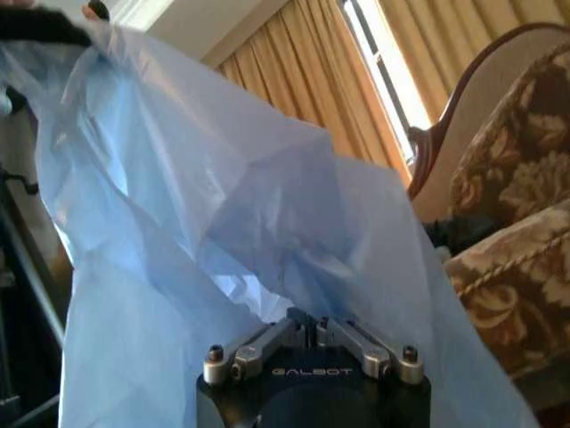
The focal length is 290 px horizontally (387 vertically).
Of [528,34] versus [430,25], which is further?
[430,25]

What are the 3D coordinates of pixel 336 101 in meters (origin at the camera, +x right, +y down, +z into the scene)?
(0.405, -0.750, 2.435)

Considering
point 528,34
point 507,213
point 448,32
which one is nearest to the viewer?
point 507,213

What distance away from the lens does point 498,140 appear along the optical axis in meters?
1.288

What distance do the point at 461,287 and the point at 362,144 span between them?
172.4 centimetres

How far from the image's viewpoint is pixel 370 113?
2.313 m

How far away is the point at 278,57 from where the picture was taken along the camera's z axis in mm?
2683

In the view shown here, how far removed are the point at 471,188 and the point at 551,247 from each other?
67.8 centimetres

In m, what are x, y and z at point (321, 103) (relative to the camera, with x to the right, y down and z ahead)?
(0.285, -0.749, 2.489)

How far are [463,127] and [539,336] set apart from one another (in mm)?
1209

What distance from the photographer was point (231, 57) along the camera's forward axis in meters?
2.915

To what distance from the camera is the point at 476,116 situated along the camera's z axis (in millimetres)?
1572

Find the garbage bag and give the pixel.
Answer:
(223,205)

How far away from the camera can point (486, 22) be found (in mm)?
2137

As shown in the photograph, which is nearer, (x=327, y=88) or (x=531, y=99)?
(x=531, y=99)

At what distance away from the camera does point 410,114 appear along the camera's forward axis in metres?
2.290

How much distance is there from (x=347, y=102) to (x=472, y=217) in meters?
1.439

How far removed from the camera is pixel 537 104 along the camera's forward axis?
1.244m
